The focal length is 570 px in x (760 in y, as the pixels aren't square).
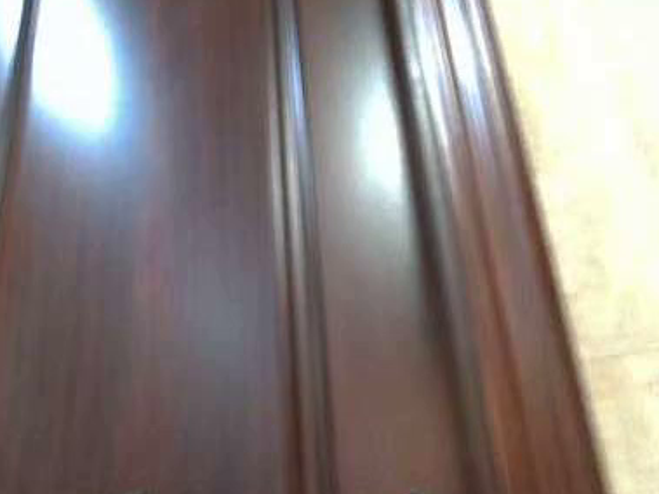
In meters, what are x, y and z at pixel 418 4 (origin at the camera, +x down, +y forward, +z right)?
(-0.175, 0.590, 0.083)

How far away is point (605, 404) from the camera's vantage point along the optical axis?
40.0 cm

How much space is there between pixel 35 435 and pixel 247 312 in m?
0.25

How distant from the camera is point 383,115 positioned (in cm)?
67.3

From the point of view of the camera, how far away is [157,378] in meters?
0.58

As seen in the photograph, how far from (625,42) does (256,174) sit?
14.35 inches

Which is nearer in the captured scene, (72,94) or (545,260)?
(545,260)

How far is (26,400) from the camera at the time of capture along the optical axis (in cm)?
58.7

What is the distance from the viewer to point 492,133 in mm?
506

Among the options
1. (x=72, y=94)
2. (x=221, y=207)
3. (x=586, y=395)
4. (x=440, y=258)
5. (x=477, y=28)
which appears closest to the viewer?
(x=586, y=395)

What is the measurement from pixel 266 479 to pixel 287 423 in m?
0.04

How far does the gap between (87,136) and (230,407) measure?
37.5 cm

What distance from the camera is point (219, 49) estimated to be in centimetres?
76.7

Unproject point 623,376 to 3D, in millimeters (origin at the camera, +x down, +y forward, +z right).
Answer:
(67, 407, 195)

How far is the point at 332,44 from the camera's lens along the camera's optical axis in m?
0.73

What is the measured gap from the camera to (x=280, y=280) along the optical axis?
606 mm

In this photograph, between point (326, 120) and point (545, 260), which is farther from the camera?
point (326, 120)

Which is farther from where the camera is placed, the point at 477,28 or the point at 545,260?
the point at 477,28

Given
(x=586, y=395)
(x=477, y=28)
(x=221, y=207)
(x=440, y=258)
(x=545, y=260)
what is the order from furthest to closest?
(x=221, y=207) → (x=477, y=28) → (x=440, y=258) → (x=545, y=260) → (x=586, y=395)

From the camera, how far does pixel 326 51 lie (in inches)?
28.75

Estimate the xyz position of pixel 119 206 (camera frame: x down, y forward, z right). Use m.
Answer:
(-0.039, 0.684, -0.261)

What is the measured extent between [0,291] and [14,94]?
0.26m

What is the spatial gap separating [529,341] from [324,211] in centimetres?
26.9
